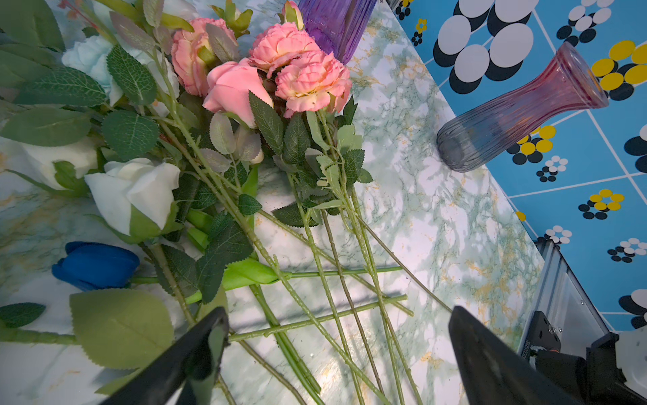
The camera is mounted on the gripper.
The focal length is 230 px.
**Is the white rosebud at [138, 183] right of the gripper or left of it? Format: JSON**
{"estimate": "left"}

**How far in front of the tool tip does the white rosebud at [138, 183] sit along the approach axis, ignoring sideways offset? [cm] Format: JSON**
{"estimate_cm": 8.5}

